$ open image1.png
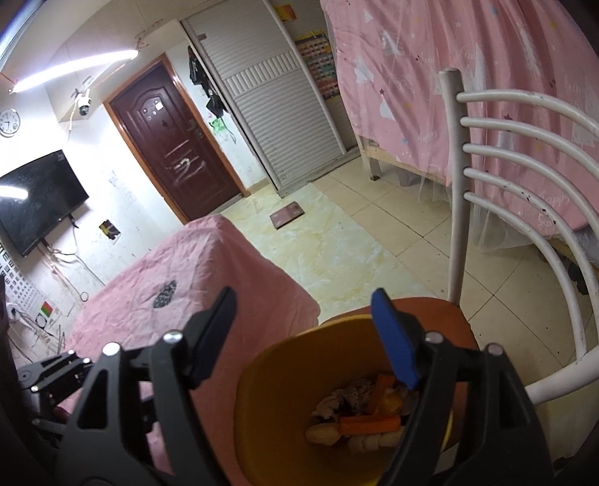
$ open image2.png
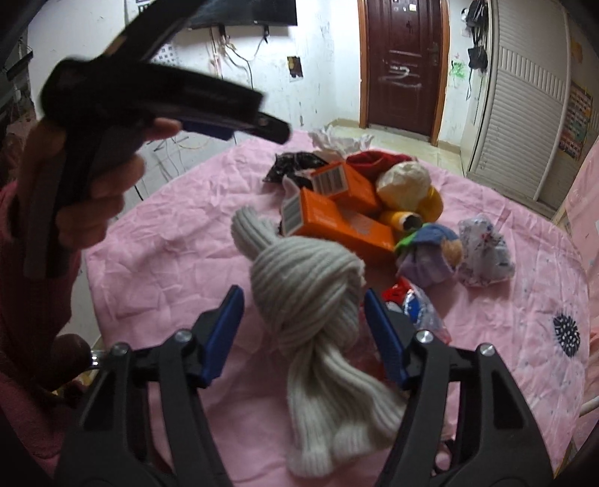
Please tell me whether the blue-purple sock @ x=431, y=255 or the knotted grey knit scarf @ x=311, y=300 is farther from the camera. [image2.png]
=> the blue-purple sock
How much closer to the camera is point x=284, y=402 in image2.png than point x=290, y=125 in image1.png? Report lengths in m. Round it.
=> 1.8 metres
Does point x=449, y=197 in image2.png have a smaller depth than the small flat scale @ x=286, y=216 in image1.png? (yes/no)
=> yes
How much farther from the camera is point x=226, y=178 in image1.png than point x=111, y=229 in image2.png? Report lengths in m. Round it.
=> 2.3 metres
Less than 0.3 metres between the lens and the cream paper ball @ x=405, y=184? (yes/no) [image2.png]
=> yes
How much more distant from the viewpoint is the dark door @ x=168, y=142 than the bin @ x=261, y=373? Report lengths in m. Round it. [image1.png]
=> around 1.9 metres
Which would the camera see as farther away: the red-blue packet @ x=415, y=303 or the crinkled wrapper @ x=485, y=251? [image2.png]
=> the crinkled wrapper
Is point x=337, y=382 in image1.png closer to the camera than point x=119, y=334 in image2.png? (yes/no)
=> no
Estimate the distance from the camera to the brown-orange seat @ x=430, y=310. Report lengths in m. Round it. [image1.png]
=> around 0.4 metres
